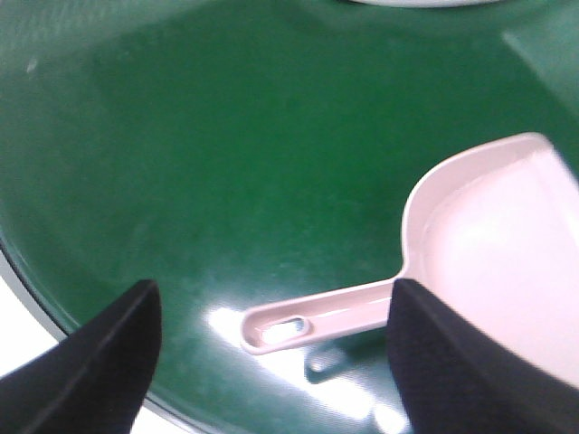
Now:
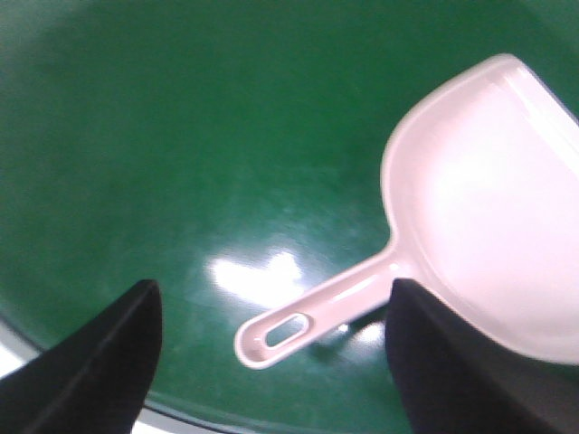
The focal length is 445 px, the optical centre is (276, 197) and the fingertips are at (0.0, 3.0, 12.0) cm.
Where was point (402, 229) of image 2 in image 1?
[413, 261]
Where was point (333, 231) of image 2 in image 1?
[346, 260]
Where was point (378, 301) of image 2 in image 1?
[380, 321]
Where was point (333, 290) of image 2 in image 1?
[338, 302]
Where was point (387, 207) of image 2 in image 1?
[404, 238]
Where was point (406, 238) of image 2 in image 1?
[416, 270]
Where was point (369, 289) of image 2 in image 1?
[373, 310]
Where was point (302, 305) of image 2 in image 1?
[305, 309]
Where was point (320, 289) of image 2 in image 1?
[326, 298]
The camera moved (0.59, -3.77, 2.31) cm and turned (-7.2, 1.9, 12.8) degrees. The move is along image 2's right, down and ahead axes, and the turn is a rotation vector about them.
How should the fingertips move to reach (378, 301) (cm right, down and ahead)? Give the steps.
In image 1: (380, 321)
Lens distortion: small
Without the rotation = (380, 321) rotated by (7.2, -1.9, -12.8) degrees = (380, 239)
Parallax in y = 239 - 301 = -62 px
Pixels from centre = 239 - 197 = 42 px
Depth = (focal length * move down - pixels from centre * move ahead) / parallax = (445 * (-3.77) - 42 * 2.31) / (-62) = (-1677.65 - 97.02) / (-62) = -1774.67 / (-62) = 28.6 cm
Right of the camera = (x - centre x) * depth / focal length = (378 - 276) * 28.6 / 445 = 6.6 cm
Down from the camera = (y - centre y) * depth / focal length = (301 - 197) * 28.6 / 445 = 6.7 cm
From the fingertips = (right, down, depth) - fingertips = (6.6, 6.7, 28.6) - (0.0, 3.0, 12.0) = (6.6, 3.7, 16.6) cm
Between the fingers? no
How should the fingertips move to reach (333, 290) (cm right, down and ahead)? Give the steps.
In image 1: (338, 302)
Lens distortion: small
Without the rotation = (338, 302) rotated by (7.2, -1.9, -12.8) degrees = (337, 230)
Parallax in y = 230 - 290 = -60 px
Pixels from centre = 230 - 197 = 33 px
Depth = (focal length * move down - pixels from centre * move ahead) / parallax = (445 * (-3.77) - 33 * 2.31) / (-60) = (-1677.65 - 76.23) / (-60) = -1753.88 / (-60) = 29.2 cm
Right of the camera = (x - centre x) * depth / focal length = (333 - 276) * 29.2 / 445 = 3.7 cm
Down from the camera = (y - centre y) * depth / focal length = (290 - 197) * 29.2 / 445 = 6.1 cm
From the fingertips = (right, down, depth) - fingertips = (3.7, 6.1, 29.2) - (0.0, 3.0, 12.0) = (3.7, 3.1, 17.2) cm
Between the fingers? no
